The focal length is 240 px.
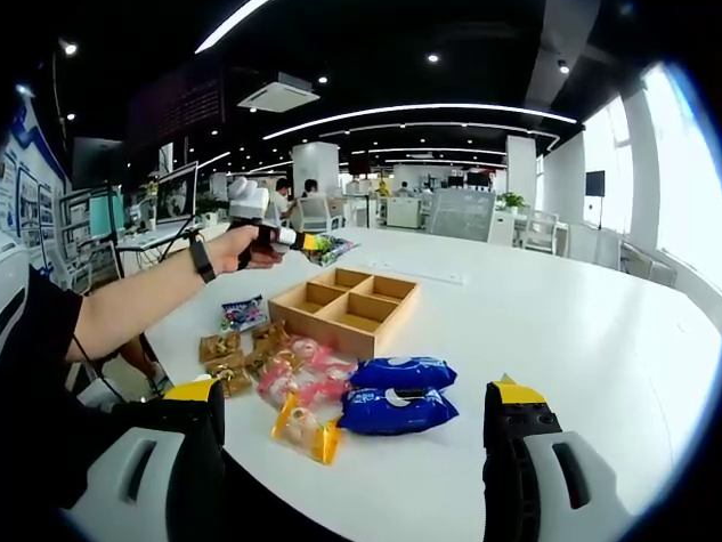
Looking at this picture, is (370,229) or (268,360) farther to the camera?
(370,229)

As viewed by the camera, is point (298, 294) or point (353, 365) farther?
point (298, 294)

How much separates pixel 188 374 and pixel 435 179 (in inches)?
229.95

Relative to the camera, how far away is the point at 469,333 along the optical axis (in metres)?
0.363

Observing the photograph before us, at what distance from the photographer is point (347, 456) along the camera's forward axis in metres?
0.173

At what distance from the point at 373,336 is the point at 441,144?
6226 mm

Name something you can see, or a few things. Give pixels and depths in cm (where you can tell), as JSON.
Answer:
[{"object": "white bench", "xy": [542, 328], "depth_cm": 35.2}, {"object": "plain white table", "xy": [587, 339]}, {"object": "wooden divided tray", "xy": [348, 302], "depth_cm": 42.2}]

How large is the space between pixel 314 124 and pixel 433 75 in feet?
10.168

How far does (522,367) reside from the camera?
26.6 centimetres

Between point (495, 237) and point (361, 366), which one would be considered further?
point (495, 237)

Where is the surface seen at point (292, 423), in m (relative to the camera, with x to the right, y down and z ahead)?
(-0.064, 0.144, 0.187)

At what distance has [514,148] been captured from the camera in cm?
401.6

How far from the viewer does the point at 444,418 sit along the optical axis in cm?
18.2

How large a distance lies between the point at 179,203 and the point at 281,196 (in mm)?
2828

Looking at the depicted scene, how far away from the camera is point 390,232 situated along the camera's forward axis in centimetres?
122.2

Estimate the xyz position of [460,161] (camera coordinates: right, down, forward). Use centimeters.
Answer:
(249.9, -275.2, 522.7)

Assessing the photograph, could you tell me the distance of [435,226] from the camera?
58.10 inches

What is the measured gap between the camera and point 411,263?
0.732 m
